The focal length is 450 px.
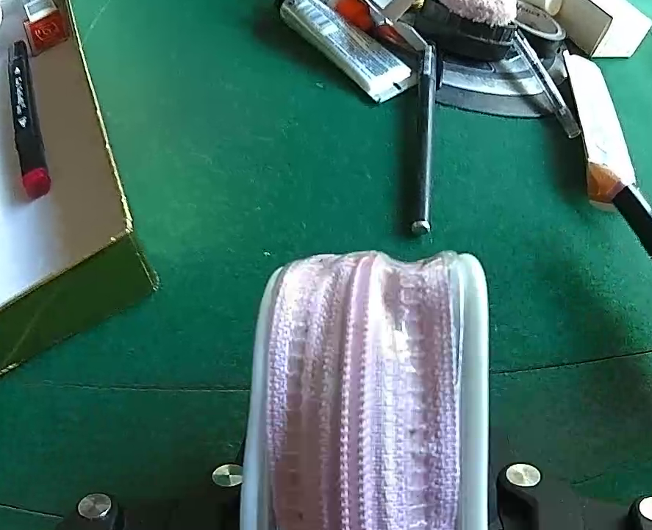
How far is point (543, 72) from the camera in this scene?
0.235 m

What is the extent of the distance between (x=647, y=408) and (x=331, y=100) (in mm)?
211

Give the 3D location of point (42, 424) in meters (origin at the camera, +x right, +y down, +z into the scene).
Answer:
(-0.106, 0.057, 0.135)

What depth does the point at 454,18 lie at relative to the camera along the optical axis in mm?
230

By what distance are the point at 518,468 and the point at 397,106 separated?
0.191 metres

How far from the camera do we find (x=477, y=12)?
0.218m

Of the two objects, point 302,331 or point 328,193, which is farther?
point 328,193

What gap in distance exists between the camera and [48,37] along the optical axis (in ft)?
0.741

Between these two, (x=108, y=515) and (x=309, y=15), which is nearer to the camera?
(x=108, y=515)

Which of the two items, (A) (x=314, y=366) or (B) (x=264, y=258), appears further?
(B) (x=264, y=258)

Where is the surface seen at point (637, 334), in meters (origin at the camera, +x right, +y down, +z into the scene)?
(0.140, 0.031, 0.167)

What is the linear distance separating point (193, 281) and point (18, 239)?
0.089m

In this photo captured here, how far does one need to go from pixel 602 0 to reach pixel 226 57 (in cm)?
28.1

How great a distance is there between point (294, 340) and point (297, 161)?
5.12 inches

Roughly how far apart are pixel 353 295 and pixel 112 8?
309mm

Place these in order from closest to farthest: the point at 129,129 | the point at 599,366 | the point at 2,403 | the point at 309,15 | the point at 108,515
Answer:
the point at 108,515
the point at 2,403
the point at 599,366
the point at 129,129
the point at 309,15

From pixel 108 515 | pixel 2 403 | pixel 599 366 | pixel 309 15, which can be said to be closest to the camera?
pixel 108 515

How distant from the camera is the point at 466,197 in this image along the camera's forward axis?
196 mm

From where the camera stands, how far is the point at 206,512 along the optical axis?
7.1 centimetres

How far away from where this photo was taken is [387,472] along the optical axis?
6.8 cm

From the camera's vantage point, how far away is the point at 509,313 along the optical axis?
0.169 m

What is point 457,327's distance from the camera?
3.24 inches

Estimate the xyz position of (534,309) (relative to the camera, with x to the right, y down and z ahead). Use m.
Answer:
(0.085, 0.018, 0.170)
